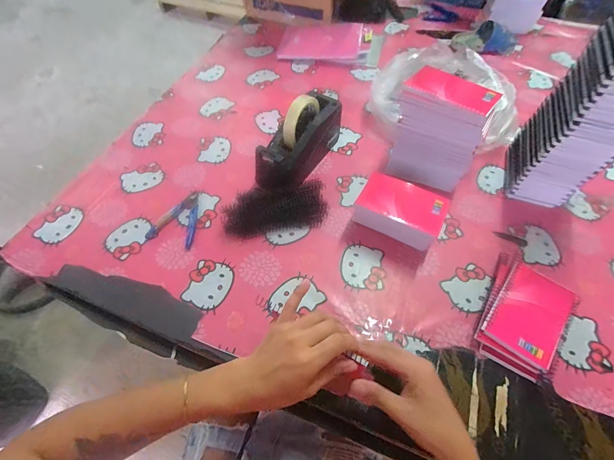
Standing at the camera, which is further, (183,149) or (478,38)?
(478,38)

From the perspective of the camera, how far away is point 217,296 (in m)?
0.477

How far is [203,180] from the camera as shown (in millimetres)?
609

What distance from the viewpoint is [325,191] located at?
580 mm

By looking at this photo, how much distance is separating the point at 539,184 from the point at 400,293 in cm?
32.7

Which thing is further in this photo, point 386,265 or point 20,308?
point 20,308

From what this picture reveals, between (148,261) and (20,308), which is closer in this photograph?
(148,261)

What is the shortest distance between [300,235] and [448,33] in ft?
2.790

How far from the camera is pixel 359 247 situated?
0.521 m

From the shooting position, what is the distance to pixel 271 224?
1.770 feet

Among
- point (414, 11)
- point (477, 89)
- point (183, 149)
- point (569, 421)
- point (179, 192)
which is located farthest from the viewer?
point (414, 11)

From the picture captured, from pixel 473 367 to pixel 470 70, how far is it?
0.622 meters

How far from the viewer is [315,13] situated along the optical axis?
3.018ft

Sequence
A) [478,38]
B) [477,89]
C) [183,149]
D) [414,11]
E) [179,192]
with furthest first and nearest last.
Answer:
[414,11] > [478,38] > [183,149] > [179,192] > [477,89]

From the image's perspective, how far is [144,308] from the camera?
1.554 feet

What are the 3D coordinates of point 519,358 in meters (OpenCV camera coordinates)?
(0.288, 0.174, 0.403)

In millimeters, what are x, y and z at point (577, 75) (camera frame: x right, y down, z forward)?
(403, -230, 443)

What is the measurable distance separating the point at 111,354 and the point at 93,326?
0.518ft

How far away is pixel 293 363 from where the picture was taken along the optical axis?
309 mm

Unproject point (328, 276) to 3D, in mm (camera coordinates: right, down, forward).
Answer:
(36, 77, 493)

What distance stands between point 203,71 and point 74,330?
129.2cm

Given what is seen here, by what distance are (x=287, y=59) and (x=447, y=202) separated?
622 millimetres

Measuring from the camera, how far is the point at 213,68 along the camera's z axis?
0.825m
